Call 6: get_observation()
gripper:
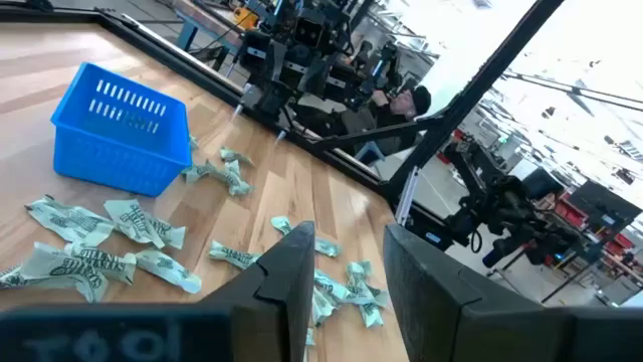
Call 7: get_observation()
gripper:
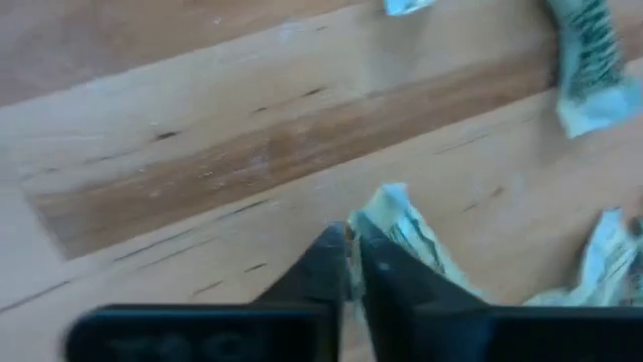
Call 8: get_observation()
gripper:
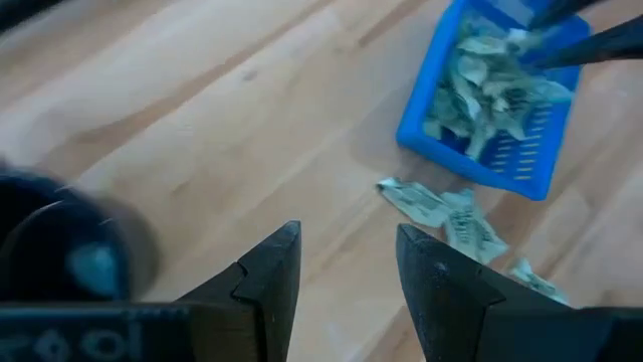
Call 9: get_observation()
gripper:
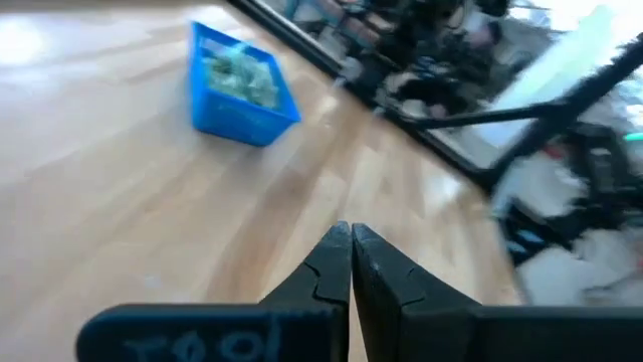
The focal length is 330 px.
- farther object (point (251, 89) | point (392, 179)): Point (392, 179).
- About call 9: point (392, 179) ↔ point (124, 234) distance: 40 cm.
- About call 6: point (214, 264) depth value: 31 cm.
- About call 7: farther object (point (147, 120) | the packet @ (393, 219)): The packet @ (393, 219).
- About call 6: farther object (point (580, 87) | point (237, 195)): Point (580, 87).
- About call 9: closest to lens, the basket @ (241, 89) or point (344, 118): The basket @ (241, 89).
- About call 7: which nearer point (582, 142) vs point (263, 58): Point (263, 58).
